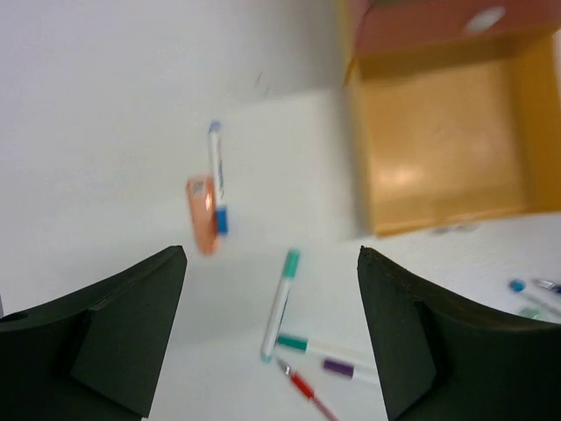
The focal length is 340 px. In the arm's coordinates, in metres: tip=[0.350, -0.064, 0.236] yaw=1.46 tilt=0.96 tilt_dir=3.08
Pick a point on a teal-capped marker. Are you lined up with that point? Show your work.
Teal-capped marker: pixel (293, 258)
Where the gripper would land if it went straight down: (291, 246)
Offset right in the picture ≈ 0.001 m
Offset up in the picture ≈ -0.012 m
Picture right, in the arm's axes = (cos(yaw), sin(yaw)) = (cos(1.46), sin(1.46)) = (0.111, 0.994)
Picture up, in the arm's axes = (-sin(yaw), cos(yaw)) = (-0.994, 0.111)
Move = offset right × picture right + offset up × picture up = 0.001 × (0.111, 0.994) + (-0.012) × (-0.994, 0.111) = (0.012, 0.000) m
Goal = tip + move = (0.350, -0.064) + (0.012, 0.000) = (0.362, -0.064) m
Distance to move = √(0.012² + 0.000²) = 0.012 m
Lined up (within 0.02 m)? 0.012 < 0.02, so yes
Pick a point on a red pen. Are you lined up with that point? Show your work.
Red pen: pixel (299, 381)
Where the gripper would land if it went straight down: (291, 246)
Offset right in the picture ≈ 0.005 m
Offset up in the picture ≈ -0.145 m
Picture right, in the arm's axes = (cos(yaw), sin(yaw)) = (cos(1.46), sin(1.46)) = (0.111, 0.994)
Picture up, in the arm's axes = (-sin(yaw), cos(yaw)) = (-0.994, 0.111)
Move = offset right × picture right + offset up × picture up = 0.005 × (0.111, 0.994) + (-0.145) × (-0.994, 0.111) = (0.145, -0.011) m
Goal = tip + move = (0.350, -0.064) + (0.145, -0.011) = (0.495, -0.075) m
Distance to move = √(0.145² + (-0.011)²) = 0.145 m
Lined up (within 0.02 m)? 0.145 ≥ 0.02, so no
